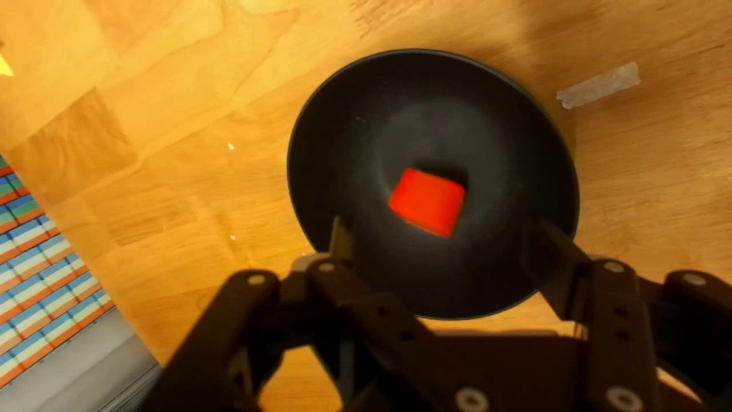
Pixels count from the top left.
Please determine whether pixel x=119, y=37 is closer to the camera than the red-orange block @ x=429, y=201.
No.
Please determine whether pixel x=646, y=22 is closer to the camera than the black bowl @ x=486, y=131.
Yes.
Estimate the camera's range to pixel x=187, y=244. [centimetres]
45.0
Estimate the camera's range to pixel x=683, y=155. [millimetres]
240
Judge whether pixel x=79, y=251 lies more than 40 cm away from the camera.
Yes.
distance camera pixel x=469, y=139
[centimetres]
27.9
